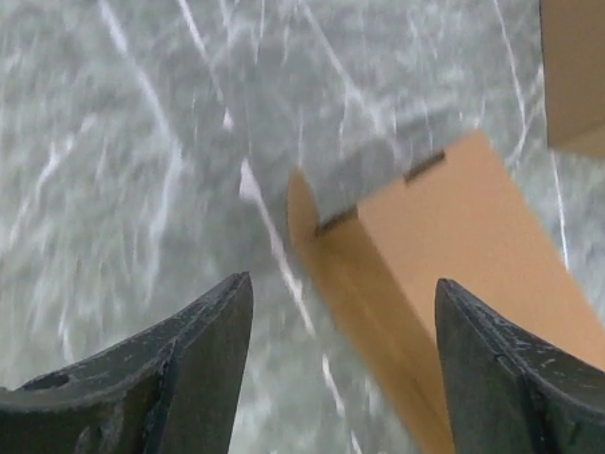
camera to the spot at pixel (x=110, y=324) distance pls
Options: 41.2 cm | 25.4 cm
25.4 cm
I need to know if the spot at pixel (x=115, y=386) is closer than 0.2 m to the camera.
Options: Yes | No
Yes
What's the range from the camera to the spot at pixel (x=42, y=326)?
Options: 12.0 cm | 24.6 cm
24.6 cm
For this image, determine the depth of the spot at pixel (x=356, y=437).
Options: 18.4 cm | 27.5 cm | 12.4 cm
27.5 cm
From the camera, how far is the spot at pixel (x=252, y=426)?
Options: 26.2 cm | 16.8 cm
26.2 cm
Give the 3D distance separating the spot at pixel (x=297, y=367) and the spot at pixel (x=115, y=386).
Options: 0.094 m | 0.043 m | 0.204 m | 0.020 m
0.204 m
